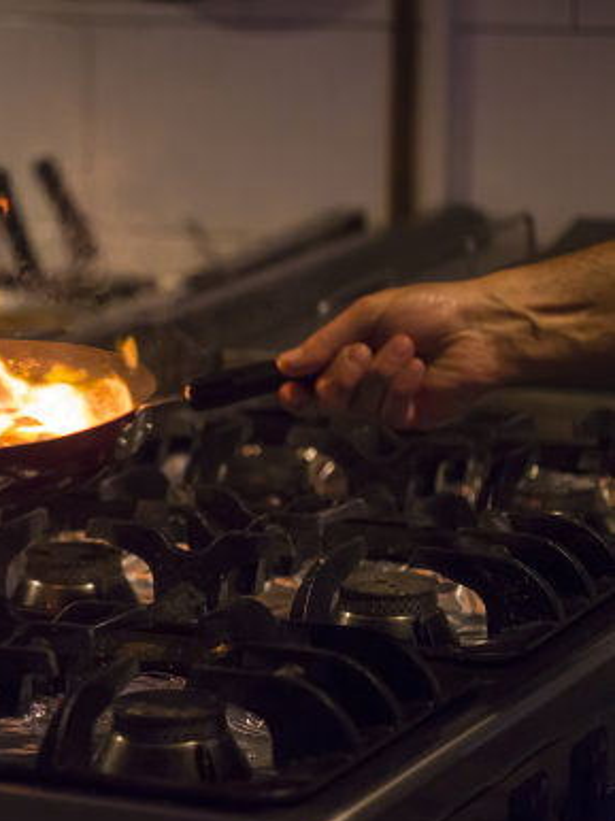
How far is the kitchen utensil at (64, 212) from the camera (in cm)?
346.4
